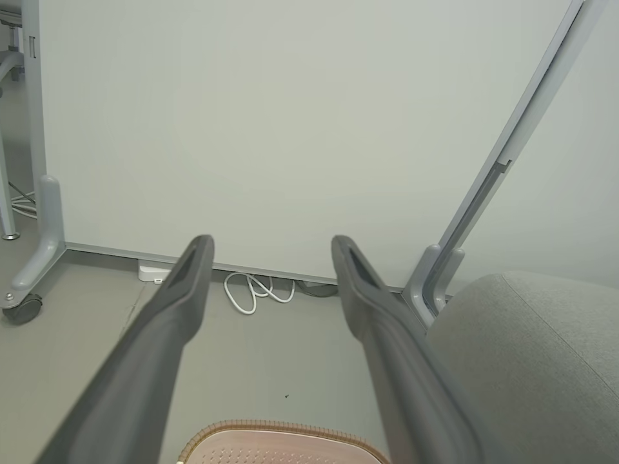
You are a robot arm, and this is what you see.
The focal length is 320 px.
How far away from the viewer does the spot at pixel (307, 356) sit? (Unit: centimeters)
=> About 73.6 centimeters from the camera.
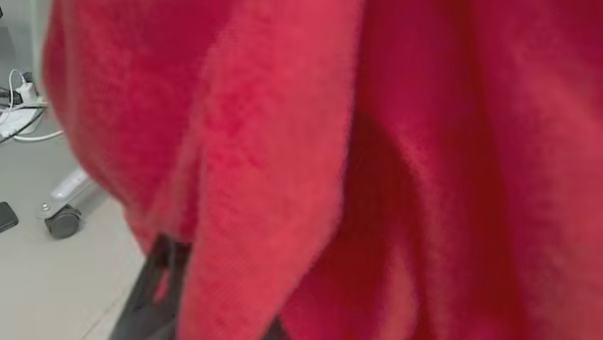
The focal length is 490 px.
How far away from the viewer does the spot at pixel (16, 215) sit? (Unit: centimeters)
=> About 86.8 centimeters from the camera.
